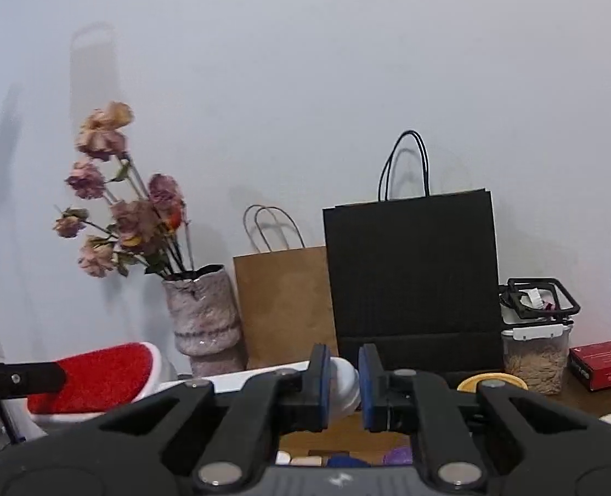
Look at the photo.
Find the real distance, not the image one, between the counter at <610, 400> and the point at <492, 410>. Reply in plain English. The distance is about 585 mm.
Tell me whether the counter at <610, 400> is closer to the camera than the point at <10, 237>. yep
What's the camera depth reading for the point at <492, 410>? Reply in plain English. 75 mm, roughly.
